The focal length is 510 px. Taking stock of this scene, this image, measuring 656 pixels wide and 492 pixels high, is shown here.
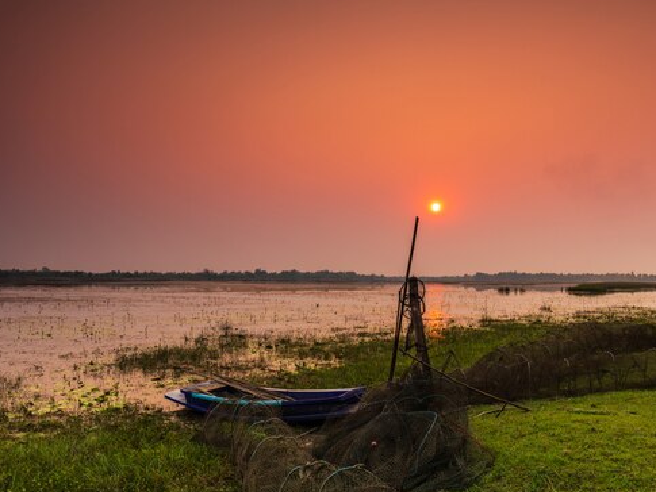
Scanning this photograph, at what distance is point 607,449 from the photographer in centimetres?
671

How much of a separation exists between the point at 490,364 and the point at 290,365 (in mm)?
9706

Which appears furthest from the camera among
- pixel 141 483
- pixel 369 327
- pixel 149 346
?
pixel 369 327

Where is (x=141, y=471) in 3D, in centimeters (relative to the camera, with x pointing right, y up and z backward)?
(-296, -359, -812)

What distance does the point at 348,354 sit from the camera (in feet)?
68.7

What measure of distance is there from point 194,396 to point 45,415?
12.6 ft

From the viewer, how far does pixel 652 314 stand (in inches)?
1403

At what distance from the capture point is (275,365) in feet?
62.8

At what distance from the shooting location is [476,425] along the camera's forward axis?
9.14 meters

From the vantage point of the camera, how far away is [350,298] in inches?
2871

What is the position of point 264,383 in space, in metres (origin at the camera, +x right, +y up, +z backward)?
(-2.01, -4.38, -16.14)

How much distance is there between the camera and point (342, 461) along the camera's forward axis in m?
7.53

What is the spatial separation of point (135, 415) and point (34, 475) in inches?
169

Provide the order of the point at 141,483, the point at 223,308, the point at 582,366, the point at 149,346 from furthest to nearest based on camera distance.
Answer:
the point at 223,308 → the point at 149,346 → the point at 582,366 → the point at 141,483

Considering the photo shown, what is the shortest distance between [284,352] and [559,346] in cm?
1210

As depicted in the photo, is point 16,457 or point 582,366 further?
point 582,366

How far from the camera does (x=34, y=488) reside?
24.8ft

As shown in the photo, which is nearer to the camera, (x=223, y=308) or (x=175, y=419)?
(x=175, y=419)

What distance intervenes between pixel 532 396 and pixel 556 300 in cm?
5834

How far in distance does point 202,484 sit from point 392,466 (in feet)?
9.61

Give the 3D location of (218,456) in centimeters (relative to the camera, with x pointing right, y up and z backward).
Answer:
(-192, -372, -896)

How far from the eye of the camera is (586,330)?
15280mm
